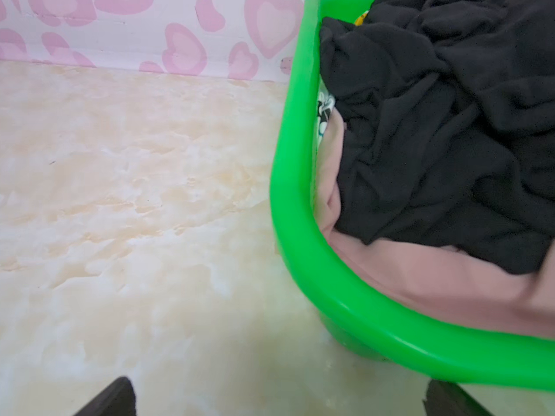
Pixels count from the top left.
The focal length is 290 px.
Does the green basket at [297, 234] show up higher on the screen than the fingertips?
Yes.
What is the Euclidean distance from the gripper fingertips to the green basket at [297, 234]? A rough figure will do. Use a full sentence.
The green basket at [297, 234] sits 2 inches from the gripper's fingertips.
